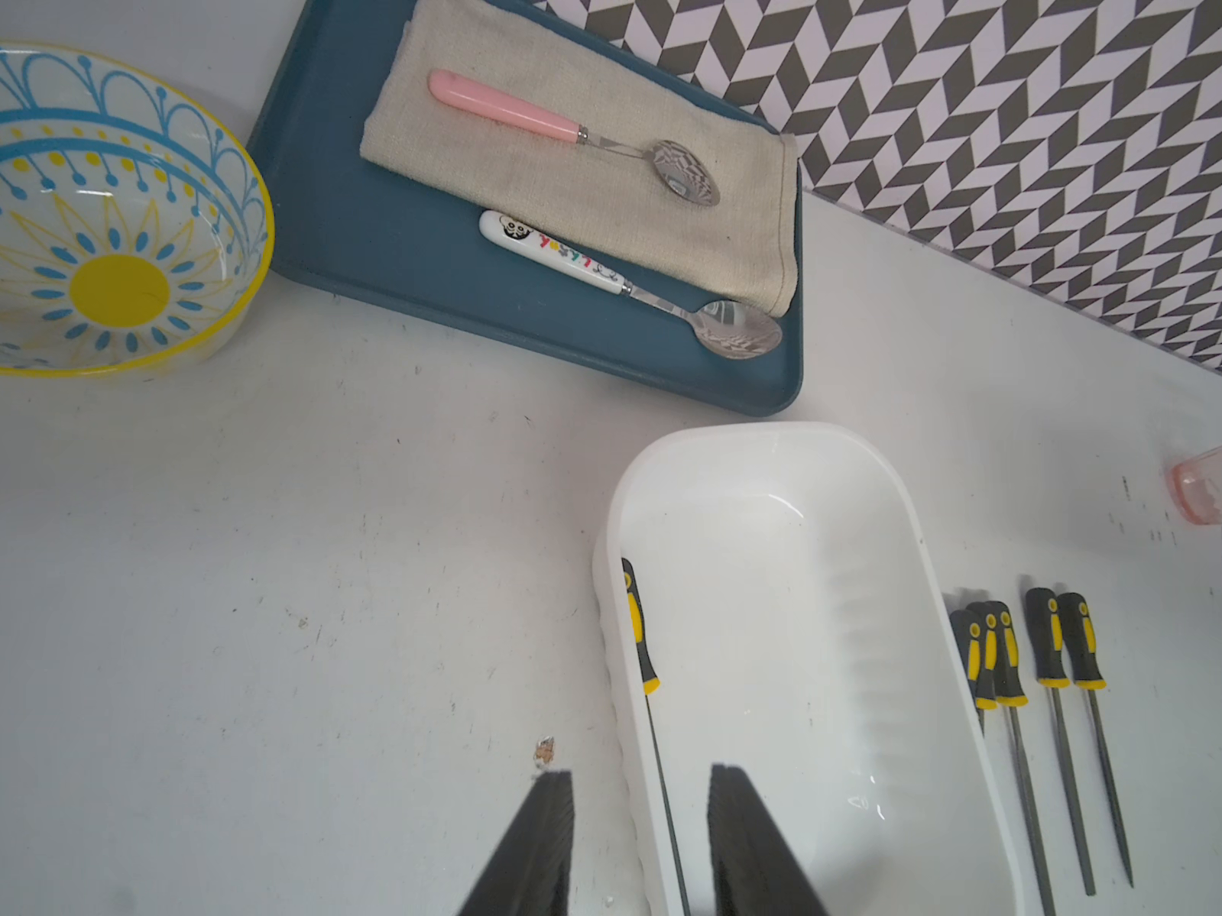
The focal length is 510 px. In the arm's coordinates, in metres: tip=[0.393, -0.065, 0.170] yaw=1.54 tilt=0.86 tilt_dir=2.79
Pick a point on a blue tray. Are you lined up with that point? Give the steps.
Blue tray: at (351, 212)
Where the gripper would land if lowered straight down: (484, 713)
Offset right in the picture ≈ -0.090 m
Offset up in the picture ≈ 0.238 m
Picture right, in the arm's axes = (cos(yaw), sin(yaw)) = (cos(1.54), sin(1.54)) = (0.031, 1.000)
Picture up, in the arm's axes = (-sin(yaw), cos(yaw)) = (-1.000, 0.031)
Move = offset right × picture right + offset up × picture up = -0.090 × (0.031, 1.000) + 0.238 × (-1.000, 0.031) = (-0.241, -0.083) m
Target = tip + move = (0.393, -0.065) + (-0.241, -0.083) = (0.152, -0.148) m
Distance to move = √((-0.241)² + (-0.083)²) = 0.255 m
Lined up (within 0.02 m)? 0.255 ≥ 0.02, so no
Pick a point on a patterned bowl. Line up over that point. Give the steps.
Patterned bowl: at (56, 212)
Where the gripper would land if lowered straight down: (484, 713)
Offset right in the picture ≈ -0.201 m
Offset up in the picture ≈ 0.195 m
Picture right, in the arm's axes = (cos(yaw), sin(yaw)) = (cos(1.54), sin(1.54)) = (0.031, 1.000)
Picture up, in the arm's axes = (-sin(yaw), cos(yaw)) = (-1.000, 0.031)
Move = offset right × picture right + offset up × picture up = -0.201 × (0.031, 1.000) + 0.195 × (-1.000, 0.031) = (-0.201, -0.195) m
Target = tip + move = (0.393, -0.065) + (-0.201, -0.195) = (0.192, -0.260) m
Distance to move = √((-0.201)² + (-0.195)²) = 0.280 m
Lined up already (within 0.02 m)? 0.280 ≥ 0.02, so no
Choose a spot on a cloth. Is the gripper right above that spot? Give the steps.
Cloth: at (596, 199)
Where the gripper would land if lowered straight down: (484, 713)
Offset right in the picture ≈ 0.045 m
Offset up in the picture ≈ 0.280 m
Picture right, in the arm's axes = (cos(yaw), sin(yaw)) = (cos(1.54), sin(1.54)) = (0.031, 1.000)
Picture up, in the arm's axes = (-sin(yaw), cos(yaw)) = (-1.000, 0.031)
Move = offset right × picture right + offset up × picture up = 0.045 × (0.031, 1.000) + 0.280 × (-1.000, 0.031) = (-0.279, 0.054) m
Target = tip + move = (0.393, -0.065) + (-0.279, 0.054) = (0.114, -0.011) m
Distance to move = √((-0.279)² + 0.054²) = 0.284 m
Lined up (within 0.02 m)? 0.284 ≥ 0.02, so no
